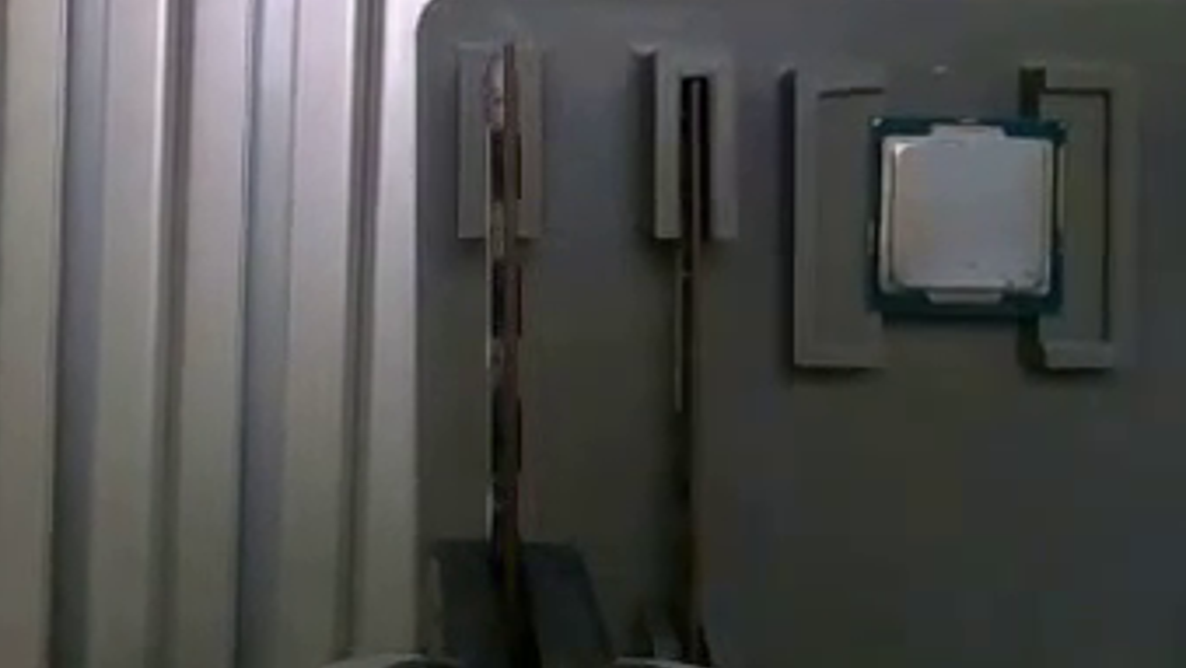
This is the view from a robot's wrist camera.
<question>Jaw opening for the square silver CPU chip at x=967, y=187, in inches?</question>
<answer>1.3 in</answer>
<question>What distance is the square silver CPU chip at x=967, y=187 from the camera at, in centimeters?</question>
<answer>26.0 cm</answer>
